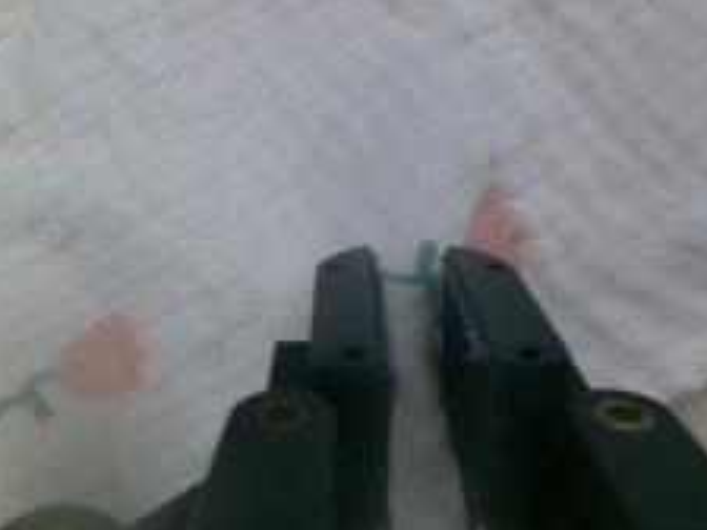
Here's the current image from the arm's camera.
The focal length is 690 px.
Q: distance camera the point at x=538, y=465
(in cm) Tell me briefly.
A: Depth: 7.2 cm.
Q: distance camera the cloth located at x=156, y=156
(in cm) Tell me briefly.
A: Depth: 11.1 cm.
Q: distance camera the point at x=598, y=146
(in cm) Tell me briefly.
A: Depth: 10.6 cm.
